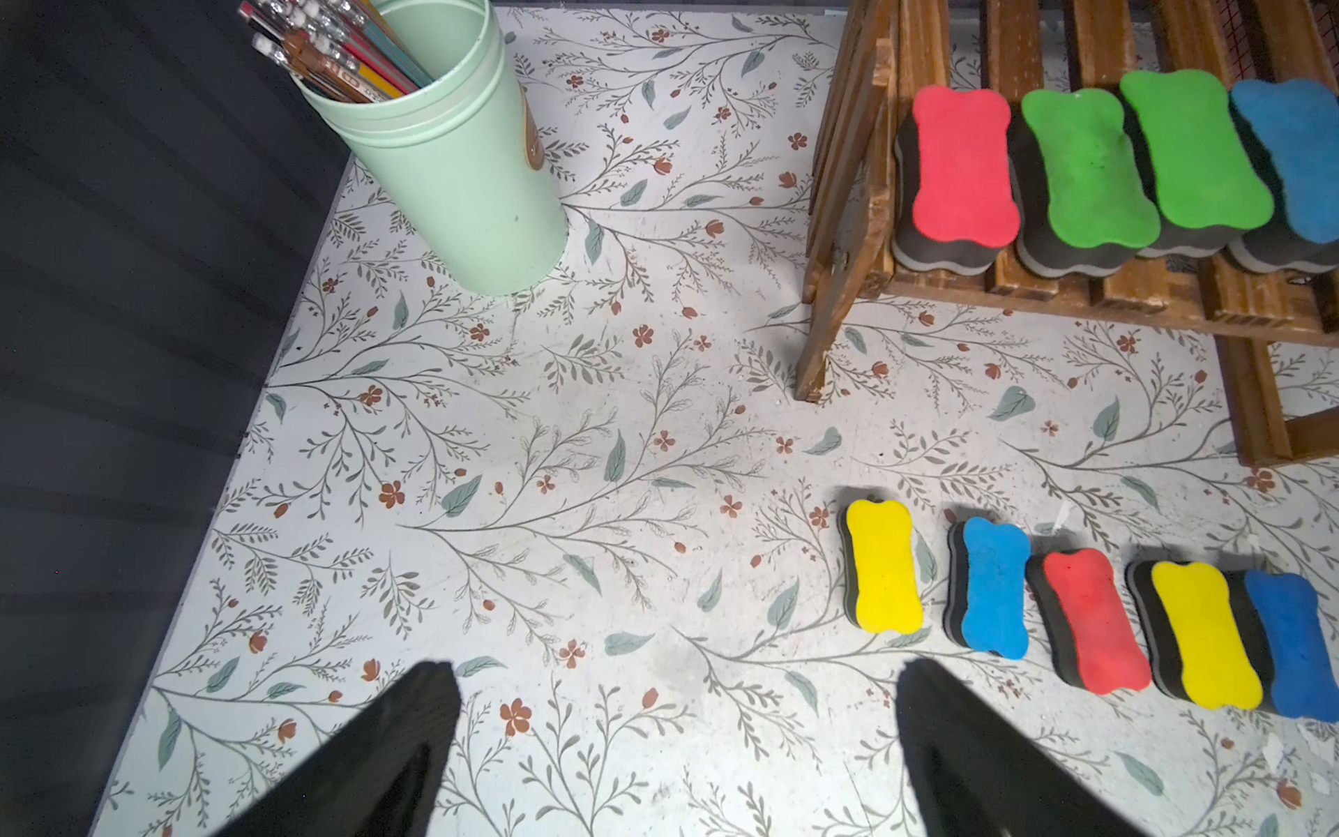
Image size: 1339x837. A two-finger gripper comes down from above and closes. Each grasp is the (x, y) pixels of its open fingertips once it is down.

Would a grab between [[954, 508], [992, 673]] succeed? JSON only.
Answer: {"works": true}

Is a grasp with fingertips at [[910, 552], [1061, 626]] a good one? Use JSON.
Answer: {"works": false, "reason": "blocked"}

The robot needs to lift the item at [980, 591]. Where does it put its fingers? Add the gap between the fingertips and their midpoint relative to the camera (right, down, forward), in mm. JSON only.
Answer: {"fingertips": [[965, 662], [995, 516]], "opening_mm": 85, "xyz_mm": [190, 96, 284]}

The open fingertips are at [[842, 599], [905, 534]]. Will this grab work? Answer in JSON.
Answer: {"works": false, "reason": "too_narrow"}

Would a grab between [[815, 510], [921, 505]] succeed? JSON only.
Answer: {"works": true}

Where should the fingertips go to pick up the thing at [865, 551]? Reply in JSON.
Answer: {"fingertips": [[827, 564], [921, 568]]}

